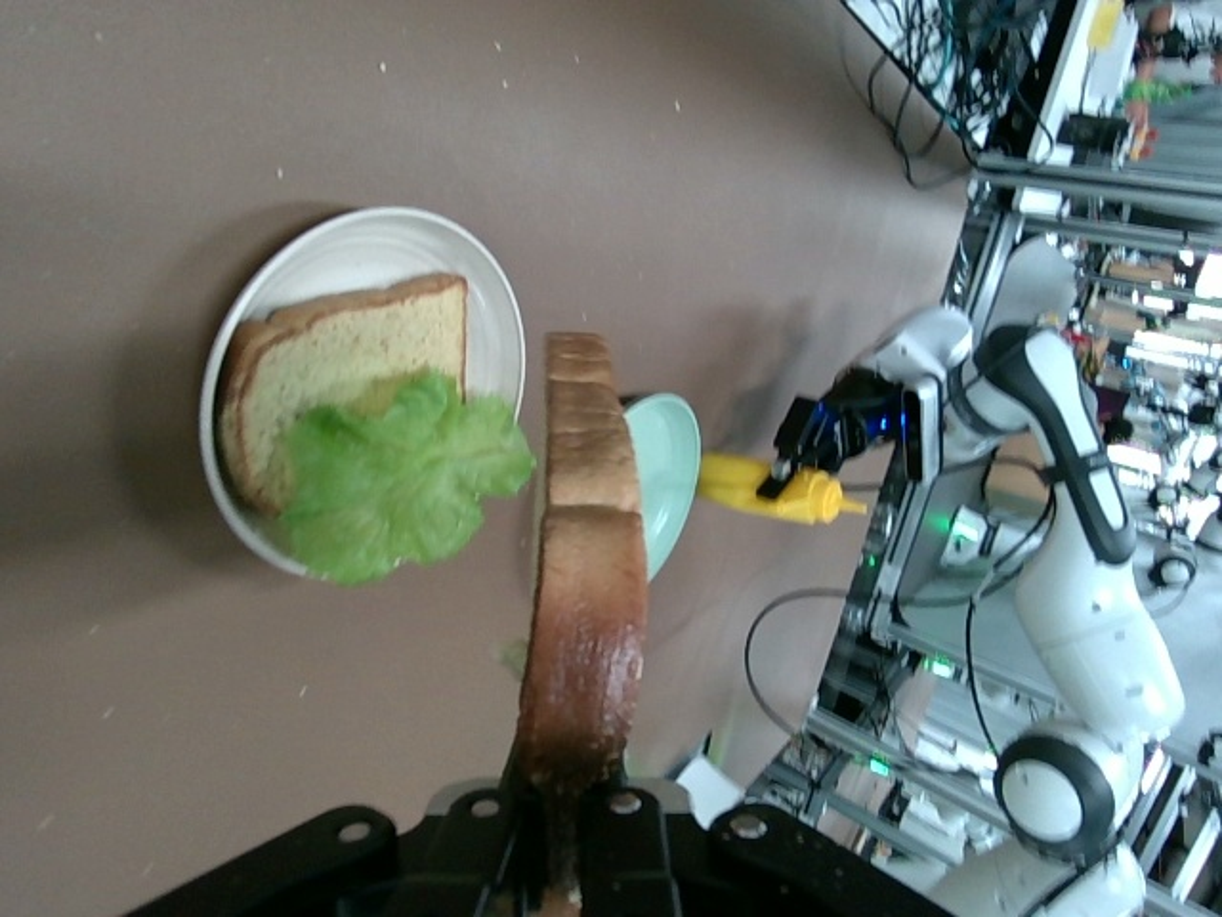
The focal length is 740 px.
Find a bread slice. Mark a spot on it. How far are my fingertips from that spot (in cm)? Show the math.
Where the fingertips would meet: at (570, 746), depth ~ 16.4 cm
Bread slice: at (340, 348), depth ~ 36.8 cm
Forward = object depth - fingertip depth = 36.8 - 16.4 = 20.4 cm
Right of the fingertips ~ -12.8 cm
Down from the fingertips ~ -12.1 cm
Total distance = sqrt(forward**2 + right**2 + down**2) = sqrt(20.4**2 + (-12.8)**2 + (-12.1)**2) = 27.0 cm
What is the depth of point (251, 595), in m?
0.401
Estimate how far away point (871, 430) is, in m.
0.718
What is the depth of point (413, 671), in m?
0.526
